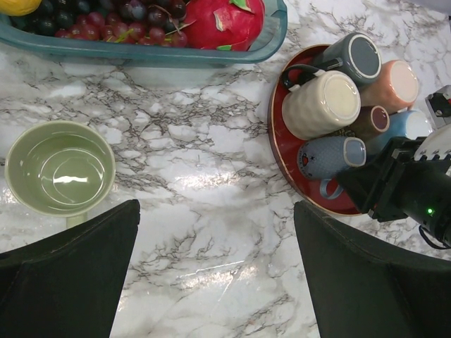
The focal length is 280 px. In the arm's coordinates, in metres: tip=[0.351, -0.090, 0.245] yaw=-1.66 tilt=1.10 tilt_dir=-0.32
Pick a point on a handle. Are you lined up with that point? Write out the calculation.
Handle: at (323, 186)
Going straight down, the gripper lands at: (151, 215)
Offset right in the picture ≈ 0.265 m
Offset up in the picture ≈ 0.046 m
Picture right, in the arm's axes = (cos(yaw), sin(yaw)) = (cos(-1.66), sin(-1.66)) = (-0.089, -0.996)
Picture up, in the arm's axes = (-sin(yaw), cos(yaw)) = (0.996, -0.089)
Move = offset right × picture right + offset up × picture up = 0.265 × (-0.089, -0.996) + 0.046 × (0.996, -0.089) = (0.022, -0.268) m
Target = tip + move = (0.351, -0.090) + (0.022, -0.268) = (0.373, -0.358) m
Distance to move = √(0.022² + (-0.268)²) = 0.269 m
Lined up (within 0.02 m)? 0.269 ≥ 0.02, so no
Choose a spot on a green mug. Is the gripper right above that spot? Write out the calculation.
Green mug: at (60, 167)
Going straight down, the gripper lands at: (151, 215)
Offset right in the picture ≈ -0.106 m
Offset up in the picture ≈ 0.055 m
Picture right, in the arm's axes = (cos(yaw), sin(yaw)) = (cos(-1.66), sin(-1.66)) = (-0.089, -0.996)
Picture up, in the arm's axes = (-sin(yaw), cos(yaw)) = (0.996, -0.089)
Move = offset right × picture right + offset up × picture up = -0.106 × (-0.089, -0.996) + 0.055 × (0.996, -0.089) = (0.064, 0.101) m
Target = tip + move = (0.351, -0.090) + (0.064, 0.101) = (0.415, 0.011) m
Distance to move = √(0.064² + 0.101²) = 0.120 m
Lined up (within 0.02 m)? 0.120 ≥ 0.02, so no
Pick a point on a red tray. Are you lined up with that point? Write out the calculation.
Red tray: at (285, 144)
Going straight down, the gripper lands at: (151, 215)
Offset right in the picture ≈ 0.206 m
Offset up in the picture ≈ 0.114 m
Picture right, in the arm's axes = (cos(yaw), sin(yaw)) = (cos(-1.66), sin(-1.66)) = (-0.089, -0.996)
Picture up, in the arm's axes = (-sin(yaw), cos(yaw)) = (0.996, -0.089)
Move = offset right × picture right + offset up × picture up = 0.206 × (-0.089, -0.996) + 0.114 × (0.996, -0.089) = (0.095, -0.215) m
Target = tip + move = (0.351, -0.090) + (0.095, -0.215) = (0.446, -0.305) m
Distance to move = √(0.095² + (-0.215)²) = 0.235 m
Lined up (within 0.02 m)? 0.235 ≥ 0.02, so no
